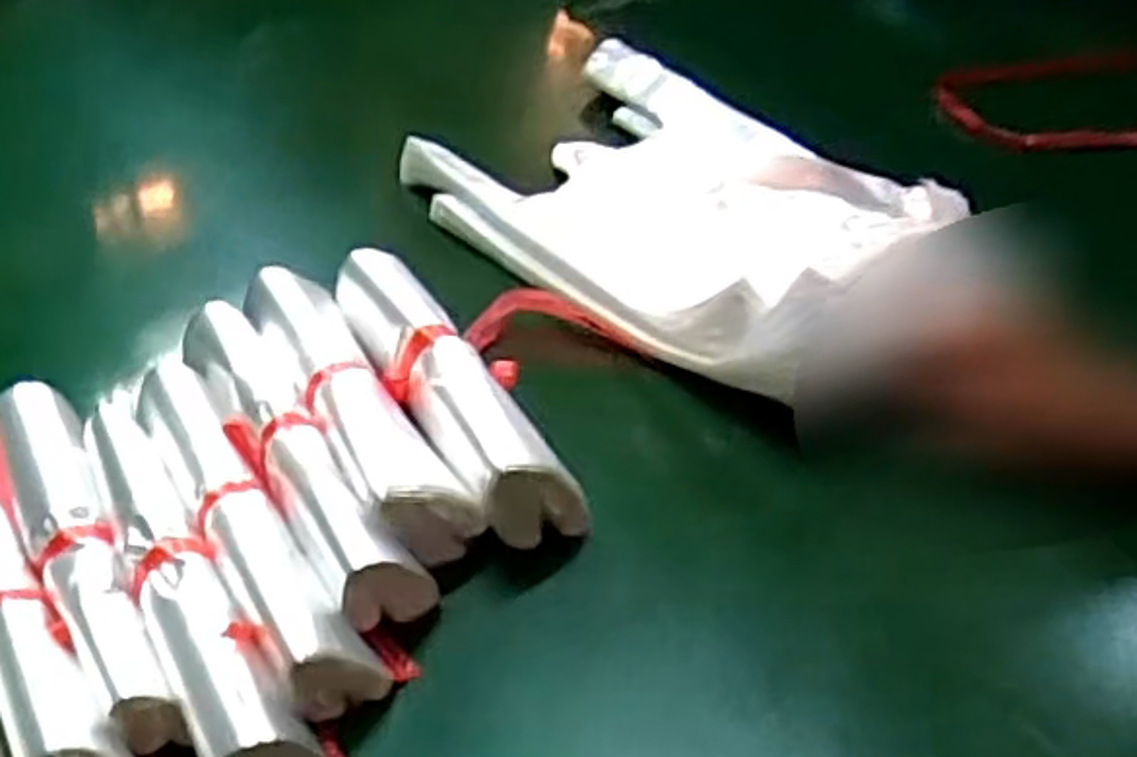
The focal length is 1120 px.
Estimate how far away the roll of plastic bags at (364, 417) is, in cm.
60.0
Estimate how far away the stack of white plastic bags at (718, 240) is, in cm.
67.9
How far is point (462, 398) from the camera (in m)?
0.568
